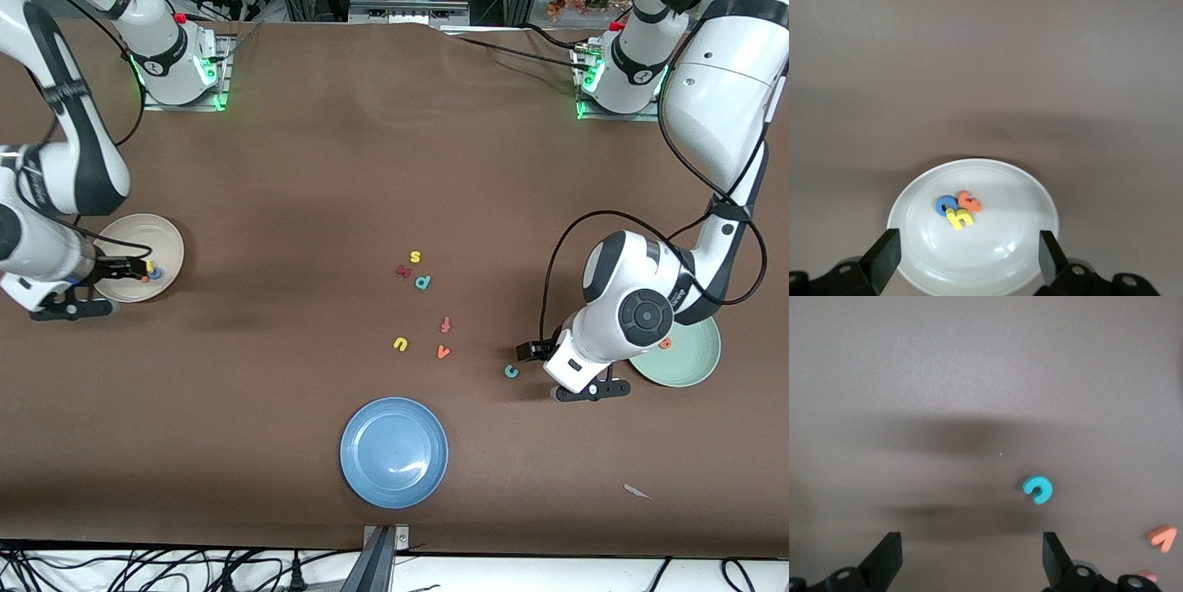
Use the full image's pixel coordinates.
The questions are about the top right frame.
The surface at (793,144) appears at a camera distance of 0.248 metres.
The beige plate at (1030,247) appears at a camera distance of 0.308 metres.
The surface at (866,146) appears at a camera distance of 0.256 metres.
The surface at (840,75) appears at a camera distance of 0.231 metres.
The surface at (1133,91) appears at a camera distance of 0.263 metres.
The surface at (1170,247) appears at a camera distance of 0.340 metres.
